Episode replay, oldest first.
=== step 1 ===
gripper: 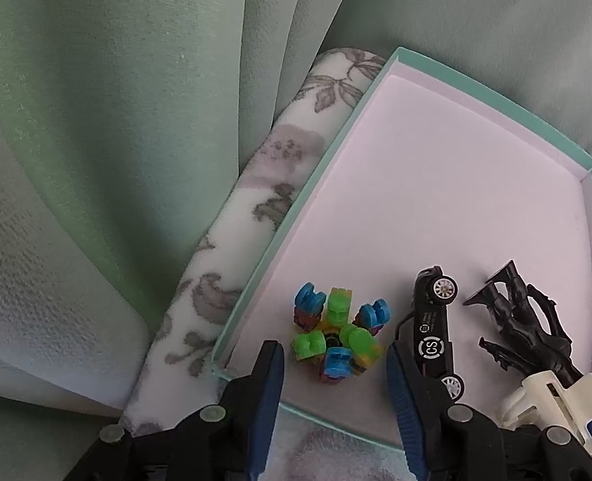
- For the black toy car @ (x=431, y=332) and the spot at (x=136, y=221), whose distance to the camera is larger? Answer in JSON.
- {"result": "spot at (x=136, y=221)"}
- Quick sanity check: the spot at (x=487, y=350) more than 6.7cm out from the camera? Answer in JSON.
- {"result": true}
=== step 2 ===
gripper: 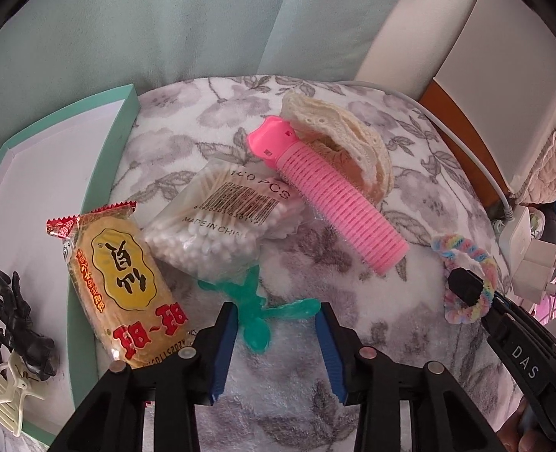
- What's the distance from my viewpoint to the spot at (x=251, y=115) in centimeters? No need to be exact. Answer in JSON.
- {"result_cm": 20}
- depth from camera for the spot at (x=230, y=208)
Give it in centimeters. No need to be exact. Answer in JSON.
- {"result_cm": 11}
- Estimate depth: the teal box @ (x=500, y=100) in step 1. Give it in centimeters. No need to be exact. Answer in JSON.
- {"result_cm": 25}
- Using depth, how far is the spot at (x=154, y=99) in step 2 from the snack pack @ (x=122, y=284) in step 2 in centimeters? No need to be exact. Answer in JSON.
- {"result_cm": 20}
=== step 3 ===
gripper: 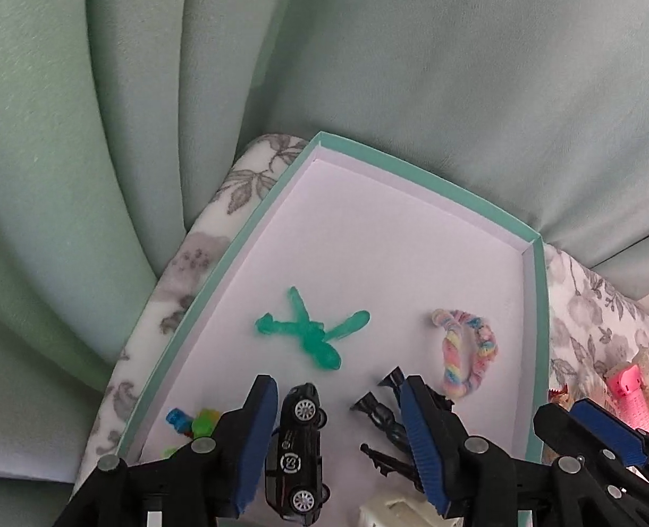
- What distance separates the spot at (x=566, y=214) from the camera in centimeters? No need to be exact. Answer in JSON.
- {"result_cm": 26}
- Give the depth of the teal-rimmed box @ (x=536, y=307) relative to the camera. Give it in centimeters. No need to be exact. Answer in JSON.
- {"result_cm": 23}
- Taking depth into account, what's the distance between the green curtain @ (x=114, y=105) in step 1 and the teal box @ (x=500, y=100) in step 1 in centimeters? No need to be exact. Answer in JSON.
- {"result_cm": 30}
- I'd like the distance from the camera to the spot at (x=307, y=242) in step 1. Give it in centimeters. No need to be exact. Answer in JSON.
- {"result_cm": 18}
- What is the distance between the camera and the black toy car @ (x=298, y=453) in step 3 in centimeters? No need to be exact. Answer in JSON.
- {"result_cm": 13}
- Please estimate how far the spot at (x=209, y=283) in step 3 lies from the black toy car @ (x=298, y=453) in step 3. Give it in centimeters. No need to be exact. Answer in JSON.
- {"result_cm": 10}
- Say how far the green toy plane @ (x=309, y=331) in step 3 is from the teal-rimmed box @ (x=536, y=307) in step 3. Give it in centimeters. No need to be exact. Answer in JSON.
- {"result_cm": 19}
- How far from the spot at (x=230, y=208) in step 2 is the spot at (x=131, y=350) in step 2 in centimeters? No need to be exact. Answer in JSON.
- {"result_cm": 8}
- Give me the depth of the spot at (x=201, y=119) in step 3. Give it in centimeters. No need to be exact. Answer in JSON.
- {"result_cm": 18}
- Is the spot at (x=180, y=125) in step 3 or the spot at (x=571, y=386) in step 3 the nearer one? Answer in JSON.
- {"result": "spot at (x=180, y=125) in step 3"}
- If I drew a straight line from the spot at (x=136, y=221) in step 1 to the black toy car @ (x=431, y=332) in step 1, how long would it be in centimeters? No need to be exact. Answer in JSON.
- {"result_cm": 16}
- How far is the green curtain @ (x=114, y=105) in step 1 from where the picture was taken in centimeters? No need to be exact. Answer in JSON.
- {"result_cm": 11}
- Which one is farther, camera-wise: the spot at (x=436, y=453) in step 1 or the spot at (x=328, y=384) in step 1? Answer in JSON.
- {"result": "spot at (x=328, y=384) in step 1"}
